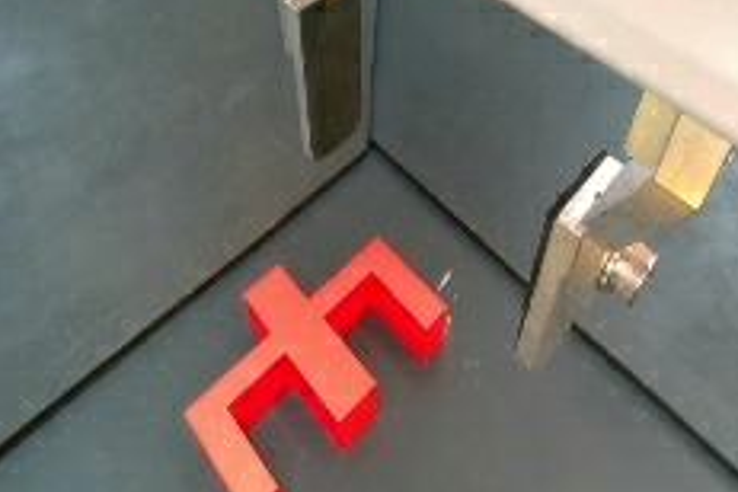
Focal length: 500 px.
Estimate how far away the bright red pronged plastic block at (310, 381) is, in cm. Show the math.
Actual size ≈ 9.7 cm
Opposite edges: (253, 328), (363, 430)
Size in pixels = √((363 − 253)² + (430 − 328)²) = 150 px
Depth = focal length × actual size / size in pixels = 500 × 9.7 / 150 = 32.3 cm
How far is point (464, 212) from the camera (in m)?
0.396
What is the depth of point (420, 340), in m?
0.332
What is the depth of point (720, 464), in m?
0.310
